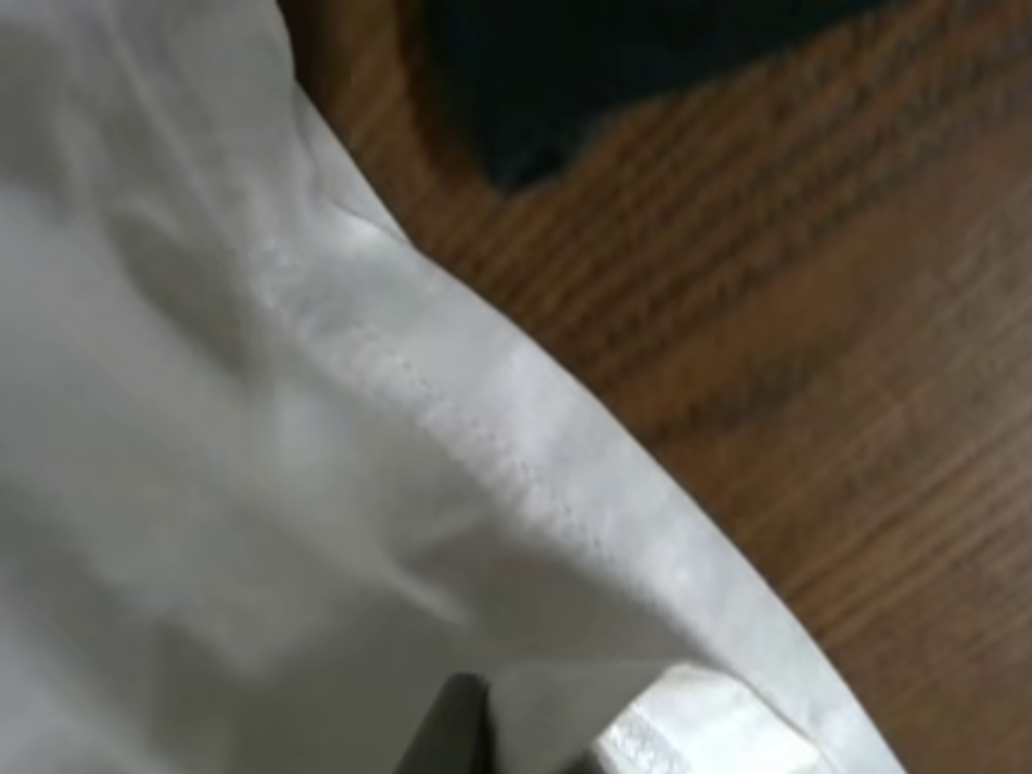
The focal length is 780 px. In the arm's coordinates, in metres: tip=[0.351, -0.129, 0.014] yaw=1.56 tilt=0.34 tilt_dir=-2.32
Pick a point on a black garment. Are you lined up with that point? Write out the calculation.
Black garment: pixel (549, 61)
Spot straight below the gripper: (539, 627)
Error right in the picture ~ 0.002 m
Error up in the picture ~ 0.077 m
Picture right, in the arm's axes = (cos(yaw), sin(yaw)) = (cos(1.56), sin(1.56)) = (0.011, 1.000)
Picture up, in the arm's axes = (-sin(yaw), cos(yaw)) = (-1.000, 0.011)
Move = error right * picture right + error up * picture up = 0.002 * (0.011, 1.000) + 0.077 * (-1.000, 0.011) = (-0.077, 0.003) m
Target = tip + move = (0.351, -0.129) + (-0.077, 0.003) = (0.274, -0.126) m
Length of the move = sqrt((-0.077)**2 + 0.003**2) = 0.077 m
Lined up (within 0.02 m)? 0.077 >= 0.02, so no
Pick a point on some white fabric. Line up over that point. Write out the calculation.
White fabric: pixel (181, 484)
Spot straight below the gripper: (539, 627)
Error right in the picture ~ -0.060 m
Error up in the picture ~ 0.019 m
Picture right, in the arm's axes = (cos(yaw), sin(yaw)) = (cos(1.56), sin(1.56)) = (0.011, 1.000)
Picture up, in the arm's axes = (-sin(yaw), cos(yaw)) = (-1.000, 0.011)
Move = error right * picture right + error up * picture up = -0.060 * (0.011, 1.000) + 0.019 * (-1.000, 0.011) = (-0.020, -0.060) m
Target = tip + move = (0.351, -0.129) + (-0.020, -0.060) = (0.331, -0.189) m
Length of the move = sqrt((-0.020)**2 + (-0.060)**2) = 0.063 m
Lined up to begin with (within 0.02 m)? 0.063 >= 0.02, so no
